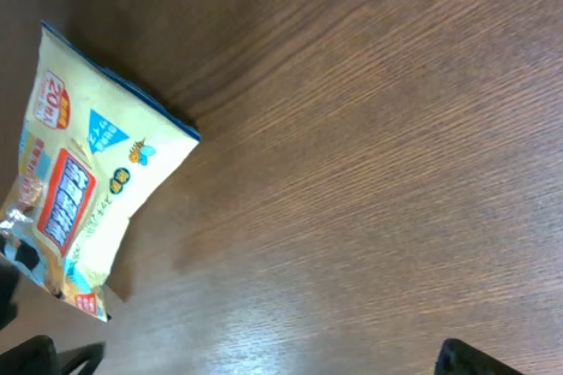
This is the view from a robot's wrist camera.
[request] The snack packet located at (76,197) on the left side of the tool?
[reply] yes
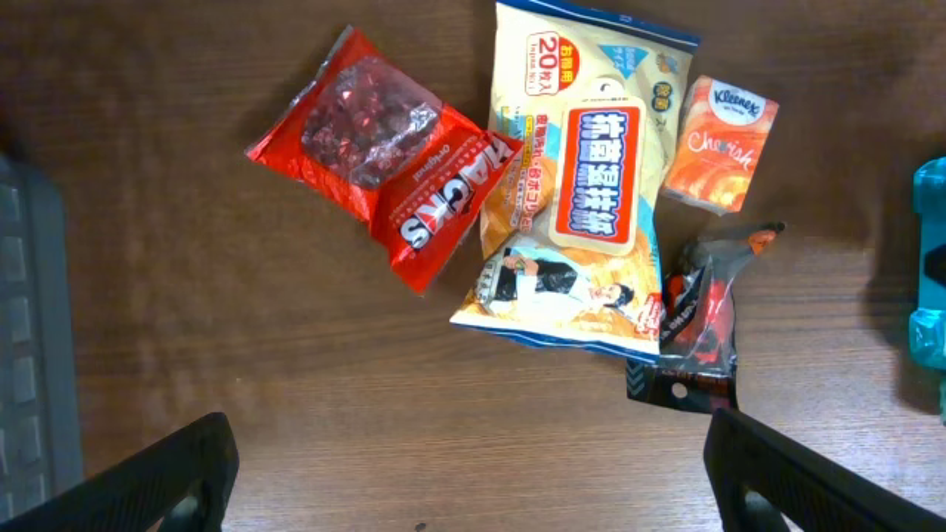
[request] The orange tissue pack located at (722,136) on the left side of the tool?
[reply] no
